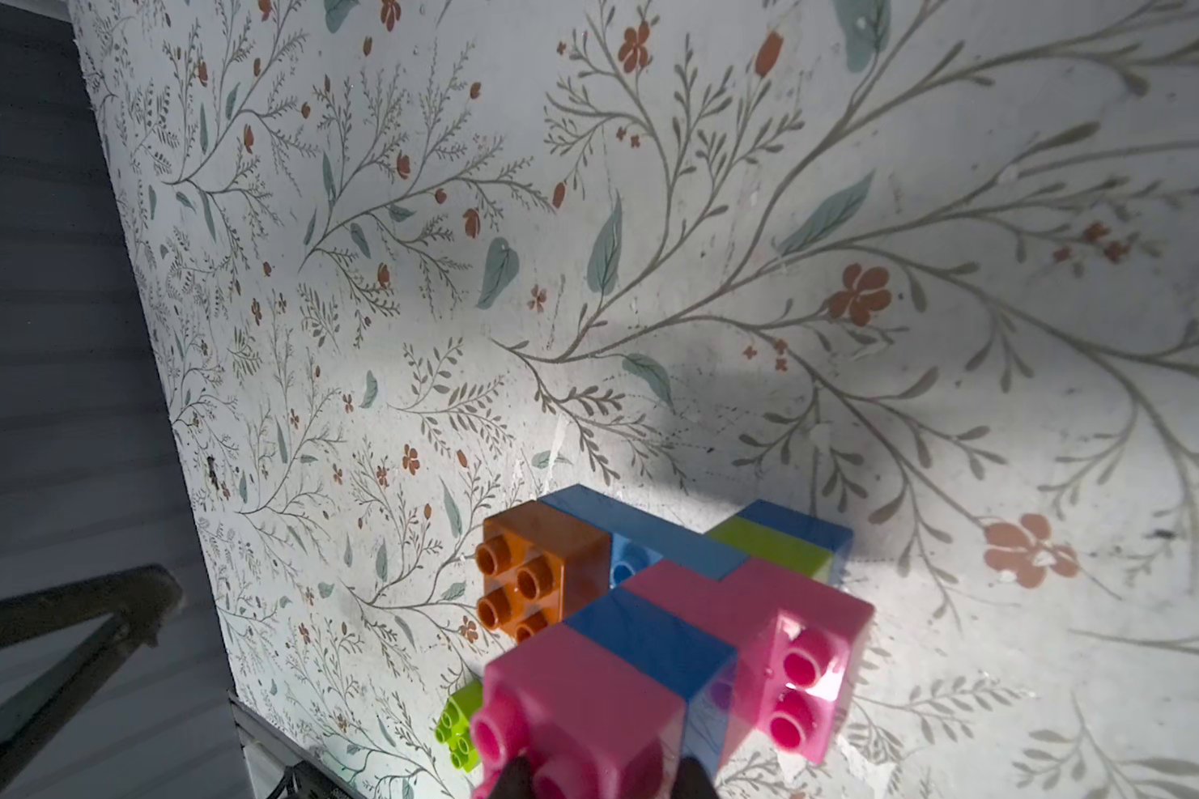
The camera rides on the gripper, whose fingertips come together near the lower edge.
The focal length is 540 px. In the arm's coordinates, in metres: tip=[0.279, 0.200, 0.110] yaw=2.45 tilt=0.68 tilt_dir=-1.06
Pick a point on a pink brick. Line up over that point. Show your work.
Pink brick: at (572, 716)
Going straight down, the gripper lands at: (615, 785)
Gap right in the picture ≈ -0.004 m
Gap up in the picture ≈ 0.015 m
Picture right, in the arm's axes = (cos(yaw), sin(yaw)) = (cos(2.45), sin(2.45)) = (-0.770, 0.638)
Picture up, in the arm's axes = (-sin(yaw), cos(yaw)) = (-0.638, -0.770)
Move = gap right × picture right + gap up × picture up = -0.004 × (-0.770, 0.638) + 0.015 × (-0.638, -0.770) = (-0.006, -0.014) m
Goal = tip + move = (0.279, 0.200) + (-0.006, -0.014) = (0.273, 0.186) m
Distance to move = √((-0.006)² + (-0.014)²) = 0.015 m
Already lined up (within 0.02 m)? 0.015 < 0.02, so yes
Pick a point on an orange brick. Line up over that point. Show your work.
Orange brick: at (537, 572)
Going straight down, the gripper lands at: (615, 785)
Gap right in the picture ≈ -0.045 m
Gap up in the picture ≈ 0.016 m
Picture right, in the arm's axes = (cos(yaw), sin(yaw)) = (cos(2.45), sin(2.45)) = (-0.770, 0.638)
Picture up, in the arm's axes = (-sin(yaw), cos(yaw)) = (-0.638, -0.770)
Move = gap right × picture right + gap up × picture up = -0.045 × (-0.770, 0.638) + 0.016 × (-0.638, -0.770) = (0.024, -0.041) m
Goal = tip + move = (0.279, 0.200) + (0.024, -0.041) = (0.303, 0.159) m
Distance to move = √(0.024² + (-0.041)²) = 0.048 m
Already lined up (within 0.02 m)? 0.048 ≥ 0.02, so no
